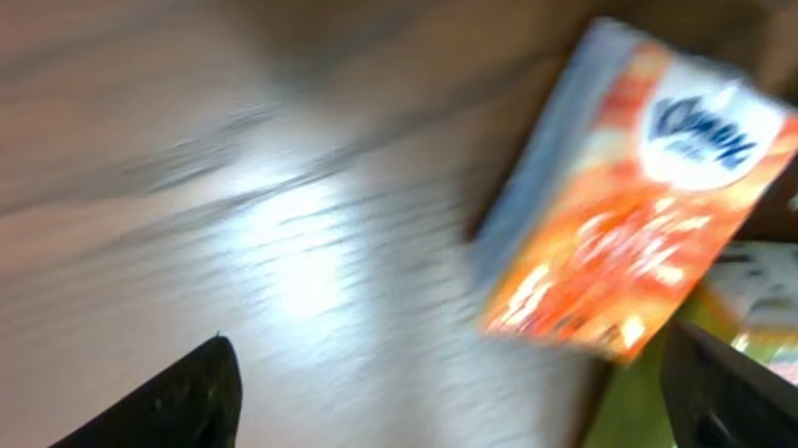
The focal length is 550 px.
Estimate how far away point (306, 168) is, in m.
0.143
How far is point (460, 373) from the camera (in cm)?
18.0
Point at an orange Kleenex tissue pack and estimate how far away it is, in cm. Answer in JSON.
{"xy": [663, 144], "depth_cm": 11.6}
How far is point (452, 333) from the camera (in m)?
0.172
